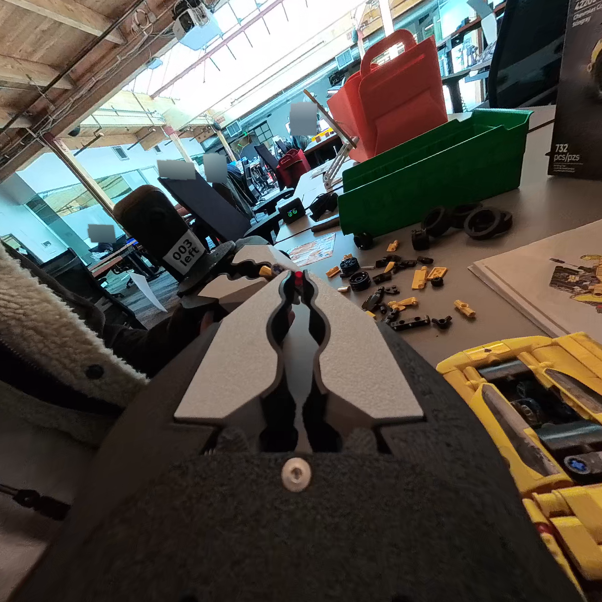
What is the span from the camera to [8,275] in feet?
0.731

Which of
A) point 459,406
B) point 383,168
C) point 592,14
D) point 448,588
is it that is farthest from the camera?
point 383,168

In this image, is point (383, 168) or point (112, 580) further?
point (383, 168)

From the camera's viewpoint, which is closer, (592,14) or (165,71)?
(592,14)

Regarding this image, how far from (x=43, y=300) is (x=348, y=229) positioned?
0.433m

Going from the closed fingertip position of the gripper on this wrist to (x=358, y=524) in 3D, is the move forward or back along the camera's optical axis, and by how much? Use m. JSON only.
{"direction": "back", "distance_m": 0.109}

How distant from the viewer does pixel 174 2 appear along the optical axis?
3506 millimetres

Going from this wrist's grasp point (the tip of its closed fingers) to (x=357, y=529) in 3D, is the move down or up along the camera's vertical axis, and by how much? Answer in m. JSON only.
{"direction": "down", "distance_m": 0.054}

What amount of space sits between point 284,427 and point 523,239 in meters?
0.354

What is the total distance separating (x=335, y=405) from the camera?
0.224 feet

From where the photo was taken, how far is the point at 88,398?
0.248 meters

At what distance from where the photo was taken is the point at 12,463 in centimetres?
20.2

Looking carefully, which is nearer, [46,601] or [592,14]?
[46,601]

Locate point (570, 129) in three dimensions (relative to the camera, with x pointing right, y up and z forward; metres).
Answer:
(0.357, 0.228, 0.334)

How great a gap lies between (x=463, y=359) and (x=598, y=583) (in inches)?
4.09

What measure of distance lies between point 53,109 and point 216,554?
668.4cm

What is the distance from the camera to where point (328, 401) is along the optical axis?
69 mm

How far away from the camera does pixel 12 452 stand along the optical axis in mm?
206

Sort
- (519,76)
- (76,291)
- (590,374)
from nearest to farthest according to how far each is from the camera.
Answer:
(590,374)
(519,76)
(76,291)

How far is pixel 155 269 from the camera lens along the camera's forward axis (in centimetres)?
463.9

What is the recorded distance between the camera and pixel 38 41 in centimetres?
344.4

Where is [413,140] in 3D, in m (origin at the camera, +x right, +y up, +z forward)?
(0.242, 0.345, 0.544)

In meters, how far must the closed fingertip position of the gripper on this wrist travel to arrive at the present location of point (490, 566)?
0.130

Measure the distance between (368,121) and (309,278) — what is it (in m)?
0.942

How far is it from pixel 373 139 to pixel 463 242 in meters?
0.701

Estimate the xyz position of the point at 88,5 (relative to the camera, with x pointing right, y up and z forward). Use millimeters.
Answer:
(-2834, 3933, 3365)

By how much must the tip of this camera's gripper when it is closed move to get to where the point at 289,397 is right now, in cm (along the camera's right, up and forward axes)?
(-1.1, -11.9, 12.1)
